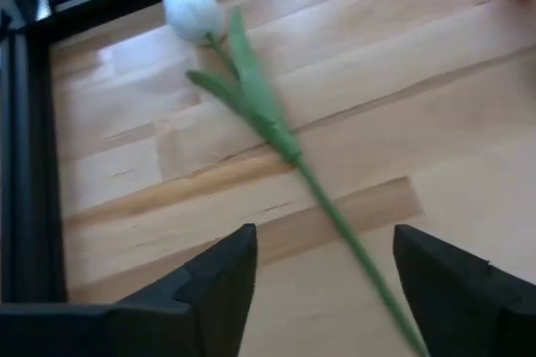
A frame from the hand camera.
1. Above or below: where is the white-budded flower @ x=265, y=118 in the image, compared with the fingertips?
In the image, the white-budded flower @ x=265, y=118 is above the fingertips.
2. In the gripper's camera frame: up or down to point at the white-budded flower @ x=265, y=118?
Camera frame says up.
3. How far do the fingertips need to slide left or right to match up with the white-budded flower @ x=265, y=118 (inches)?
Close to 1.1in to the left.
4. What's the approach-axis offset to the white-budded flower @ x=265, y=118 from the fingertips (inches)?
Still 3.5in.
